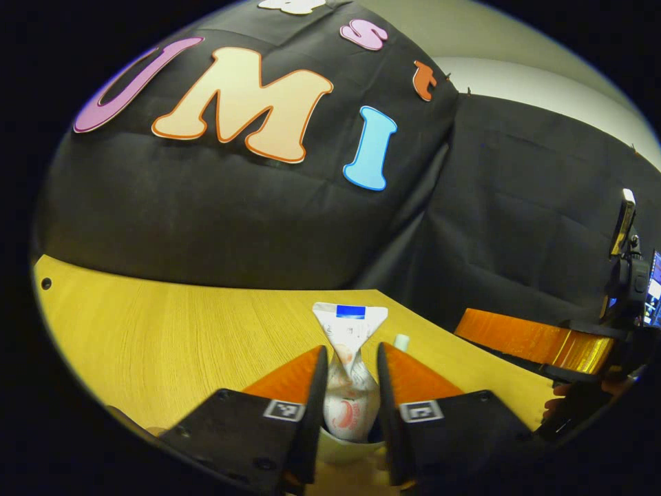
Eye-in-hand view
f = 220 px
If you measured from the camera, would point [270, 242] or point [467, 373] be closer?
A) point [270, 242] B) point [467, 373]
B
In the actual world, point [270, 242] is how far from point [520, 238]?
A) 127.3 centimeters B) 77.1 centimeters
B
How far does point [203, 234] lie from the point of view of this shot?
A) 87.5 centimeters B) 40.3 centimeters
B
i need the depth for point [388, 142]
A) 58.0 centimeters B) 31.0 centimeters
A
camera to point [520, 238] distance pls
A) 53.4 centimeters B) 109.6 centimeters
A
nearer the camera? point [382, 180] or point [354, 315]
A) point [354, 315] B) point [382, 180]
A
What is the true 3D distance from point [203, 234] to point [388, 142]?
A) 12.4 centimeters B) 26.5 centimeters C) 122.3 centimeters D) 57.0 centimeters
D
